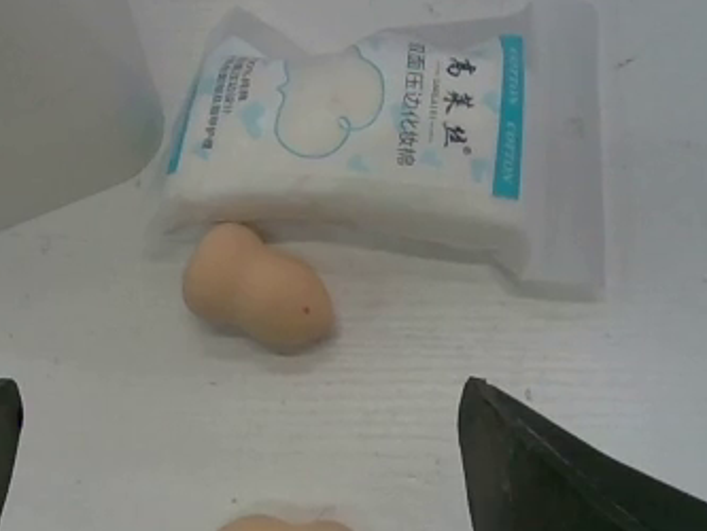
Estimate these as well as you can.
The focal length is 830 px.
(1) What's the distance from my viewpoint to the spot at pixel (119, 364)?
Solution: 12.7 inches
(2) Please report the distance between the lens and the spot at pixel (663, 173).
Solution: 12.8 inches
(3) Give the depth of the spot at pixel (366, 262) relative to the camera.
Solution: 12.8 inches
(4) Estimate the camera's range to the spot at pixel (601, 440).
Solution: 11.8 inches
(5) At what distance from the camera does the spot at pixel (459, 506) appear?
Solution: 11.8 inches
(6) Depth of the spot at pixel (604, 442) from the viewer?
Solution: 11.8 inches
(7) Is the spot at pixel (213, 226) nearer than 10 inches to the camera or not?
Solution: no
